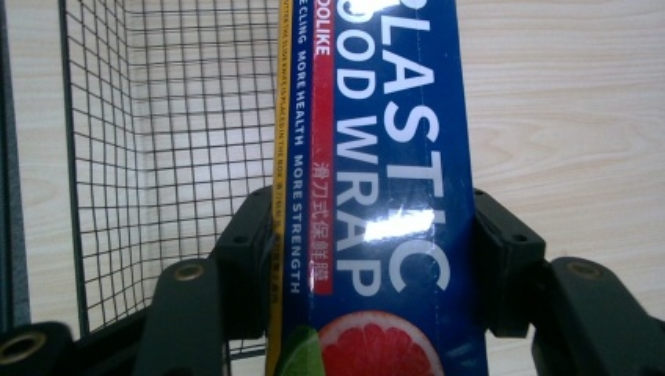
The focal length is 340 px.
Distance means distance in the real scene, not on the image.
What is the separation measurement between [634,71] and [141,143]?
41.9 cm

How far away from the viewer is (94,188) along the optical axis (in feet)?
0.78

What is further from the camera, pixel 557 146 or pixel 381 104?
pixel 557 146

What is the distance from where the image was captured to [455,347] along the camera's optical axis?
7.1 cm

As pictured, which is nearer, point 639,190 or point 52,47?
point 52,47

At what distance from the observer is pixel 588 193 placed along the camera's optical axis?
0.955ft

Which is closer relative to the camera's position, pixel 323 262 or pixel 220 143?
pixel 323 262

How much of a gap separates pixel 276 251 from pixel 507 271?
0.05 m

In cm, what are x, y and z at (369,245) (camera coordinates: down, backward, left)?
(1.2, -7.2, -0.8)

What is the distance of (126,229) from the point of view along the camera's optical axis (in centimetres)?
23.8

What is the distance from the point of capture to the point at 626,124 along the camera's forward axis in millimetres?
300

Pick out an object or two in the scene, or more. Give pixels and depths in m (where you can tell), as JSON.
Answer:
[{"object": "black wire basket", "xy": [163, 141]}, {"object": "long box", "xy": [380, 188], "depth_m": 0.074}]

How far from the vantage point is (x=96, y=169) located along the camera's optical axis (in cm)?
23.7

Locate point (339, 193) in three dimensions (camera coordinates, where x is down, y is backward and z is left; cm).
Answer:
(0.1, -7.3, -0.1)

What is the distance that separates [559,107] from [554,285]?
289 mm

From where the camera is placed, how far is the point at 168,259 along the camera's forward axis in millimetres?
242

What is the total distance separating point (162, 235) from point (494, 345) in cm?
27.1

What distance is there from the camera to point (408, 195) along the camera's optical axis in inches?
2.96
